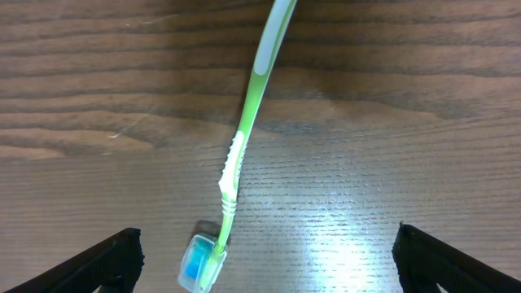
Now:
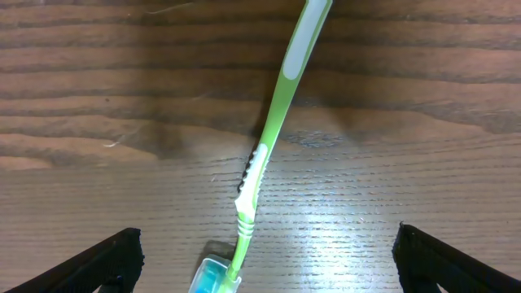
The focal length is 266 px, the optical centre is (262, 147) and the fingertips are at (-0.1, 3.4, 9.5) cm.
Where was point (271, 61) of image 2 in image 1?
[246, 61]
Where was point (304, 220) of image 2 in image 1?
[282, 200]
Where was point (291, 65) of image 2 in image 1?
[260, 62]
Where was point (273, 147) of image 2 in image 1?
[249, 135]
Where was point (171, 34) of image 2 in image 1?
[162, 41]
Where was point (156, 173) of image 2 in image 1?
[152, 160]
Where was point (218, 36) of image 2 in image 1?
[201, 41]
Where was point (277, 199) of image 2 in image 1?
[257, 181]
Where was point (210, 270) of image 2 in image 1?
[199, 245]
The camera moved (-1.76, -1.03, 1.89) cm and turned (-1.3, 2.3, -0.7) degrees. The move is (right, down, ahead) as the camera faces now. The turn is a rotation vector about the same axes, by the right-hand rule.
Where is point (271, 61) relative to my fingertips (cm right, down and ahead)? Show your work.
Same point in image 1: (246, 61)
Lens distortion: small
With the camera's turn undone = (246, 61) rotated by (1.3, -2.3, 0.7) degrees = (236, 54)
Shift in x = 236 - 271 = -35 px
Pixels from centre = 236 - 262 = -26 px
Depth = (focal length * move right - pixels from centre * move ahead) / shift = (266 * (-1.76) - (-26) * 1.89) / (-35) = (-468.16 - (-49.14)) / (-35) = -419.02 / (-35) = 12.0 cm
Right of the camera = (x - centre x) * depth / focal length = (271 - 262) * 12.0 / 266 = 0.4 cm
Down from the camera = (y - centre y) * depth / focal length = (61 - 147) * 12.0 / 266 = -3.9 cm
From the fingertips = (right, down, depth) - fingertips = (0.4, -3.9, 12.0) - (-0.1, 3.4, 9.5) = (0.5, -7.3, 2.5) cm
Between the fingers? no
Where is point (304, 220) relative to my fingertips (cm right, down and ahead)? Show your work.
Same point in image 1: (282, 200)
Lens distortion: small
With the camera's turn undone = (282, 200) rotated by (1.3, -2.3, 0.7) degrees = (271, 194)
Shift in x = 271 - 304 = -33 px
Pixels from centre = 271 - 262 = 9 px
Depth = (focal length * move right - pixels from centre * move ahead) / shift = (266 * (-1.76) - 9 * 1.89) / (-33) = (-468.16 - 17.01) / (-33) = -485.17 / (-33) = 14.7 cm
Right of the camera = (x - centre x) * depth / focal length = (304 - 262) * 14.7 / 266 = 2.3 cm
Down from the camera = (y - centre y) * depth / focal length = (220 - 147) * 14.7 / 266 = 4.0 cm
From the fingertips = (right, down, depth) - fingertips = (2.3, 4.0, 14.7) - (-0.1, 3.4, 9.5) = (2.4, 0.6, 5.2) cm
Between the fingers? no
